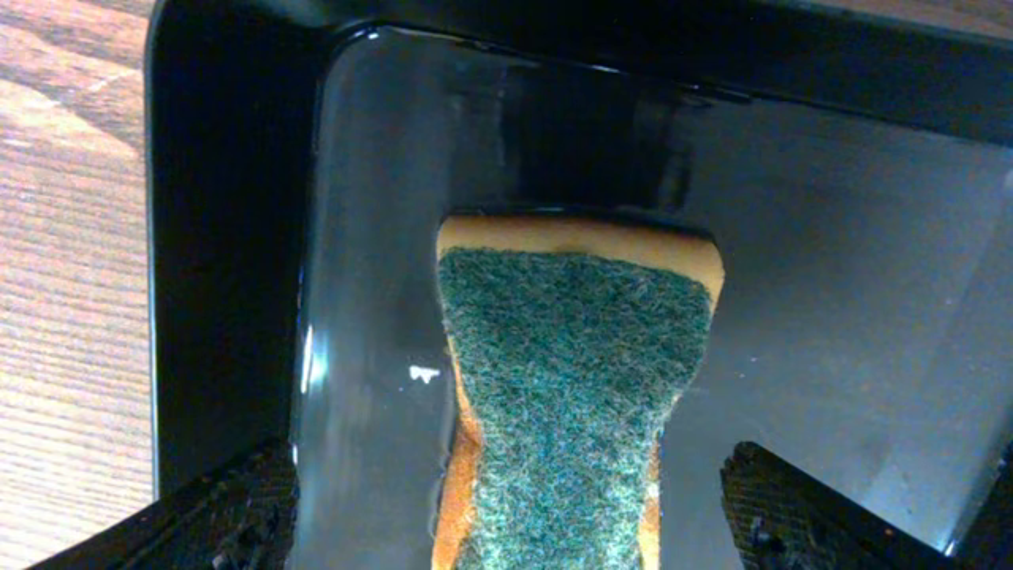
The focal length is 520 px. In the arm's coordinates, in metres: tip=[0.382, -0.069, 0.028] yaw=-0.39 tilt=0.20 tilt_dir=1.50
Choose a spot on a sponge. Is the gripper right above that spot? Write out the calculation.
Sponge: pixel (578, 295)
Going straight down, the gripper lands at: (504, 467)
Gap right in the picture ≈ 0.012 m
Gap up in the picture ≈ 0.033 m
Picture right, in the arm's axes = (cos(yaw), sin(yaw)) = (cos(-0.39), sin(-0.39)) = (0.925, -0.380)
Picture up, in the arm's axes = (-sin(yaw), cos(yaw)) = (0.380, 0.925)
Move = gap right × picture right + gap up × picture up = 0.012 × (0.925, -0.380) + 0.033 × (0.380, 0.925) = (0.024, 0.026) m
New position = tip + move = (0.382, -0.069) + (0.024, 0.026) = (0.406, -0.043) m
Length of the move = √(0.024² + 0.026²) = 0.035 m
Lined up (within 0.02 m)? 0.035 ≥ 0.02, so no
